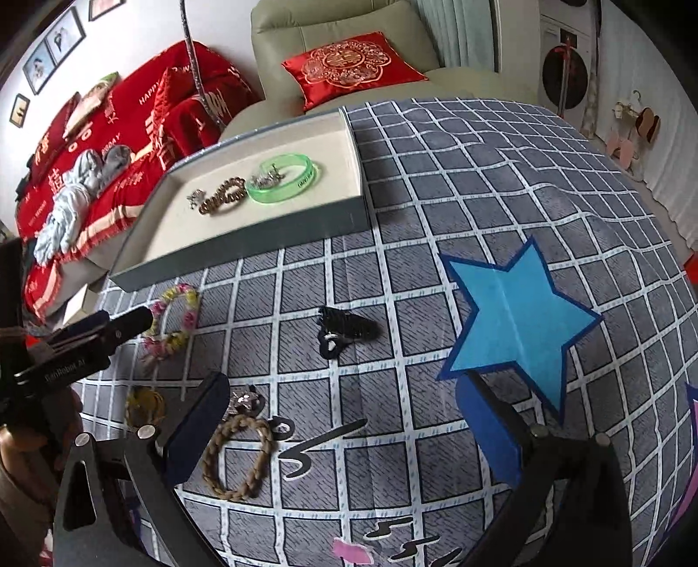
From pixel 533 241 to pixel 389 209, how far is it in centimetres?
12.3

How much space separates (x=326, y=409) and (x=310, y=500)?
0.056 m

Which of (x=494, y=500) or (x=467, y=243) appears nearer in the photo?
(x=494, y=500)

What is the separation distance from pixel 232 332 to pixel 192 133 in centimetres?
84.7

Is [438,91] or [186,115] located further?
[186,115]

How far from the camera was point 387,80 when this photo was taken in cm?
62.1

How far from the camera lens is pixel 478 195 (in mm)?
203

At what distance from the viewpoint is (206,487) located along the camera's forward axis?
127 mm

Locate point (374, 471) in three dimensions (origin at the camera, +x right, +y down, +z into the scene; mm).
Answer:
(17, 92, 120)

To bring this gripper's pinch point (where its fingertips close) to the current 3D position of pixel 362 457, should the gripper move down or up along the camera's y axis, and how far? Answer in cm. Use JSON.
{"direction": "down", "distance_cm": 4.9}

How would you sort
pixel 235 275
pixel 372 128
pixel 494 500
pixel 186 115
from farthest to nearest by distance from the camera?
pixel 186 115, pixel 372 128, pixel 235 275, pixel 494 500

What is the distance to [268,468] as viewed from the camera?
0.427 ft

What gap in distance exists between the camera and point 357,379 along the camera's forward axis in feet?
0.490

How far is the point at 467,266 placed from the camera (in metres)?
0.171

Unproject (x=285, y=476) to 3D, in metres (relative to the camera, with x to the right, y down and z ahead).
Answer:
(-0.032, 0.102, 0.127)

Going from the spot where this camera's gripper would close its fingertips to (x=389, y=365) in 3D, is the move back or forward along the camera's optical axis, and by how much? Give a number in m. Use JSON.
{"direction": "forward", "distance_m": 0.020}

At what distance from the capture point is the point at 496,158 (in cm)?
22.2

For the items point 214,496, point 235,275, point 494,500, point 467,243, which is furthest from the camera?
point 235,275

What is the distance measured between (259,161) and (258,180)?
0.082 meters

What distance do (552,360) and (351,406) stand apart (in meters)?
0.127

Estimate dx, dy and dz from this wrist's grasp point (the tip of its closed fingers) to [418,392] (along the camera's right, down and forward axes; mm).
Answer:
(41, 16, 9)

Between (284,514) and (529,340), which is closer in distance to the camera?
(284,514)

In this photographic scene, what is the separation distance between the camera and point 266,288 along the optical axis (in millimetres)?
198

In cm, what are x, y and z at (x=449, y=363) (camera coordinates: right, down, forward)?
(6.2, 3.8, 14.2)

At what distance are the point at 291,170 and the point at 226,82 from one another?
1.203 metres

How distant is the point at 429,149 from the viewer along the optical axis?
0.252 metres

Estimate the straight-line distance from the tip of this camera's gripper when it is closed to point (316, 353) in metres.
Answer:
0.038
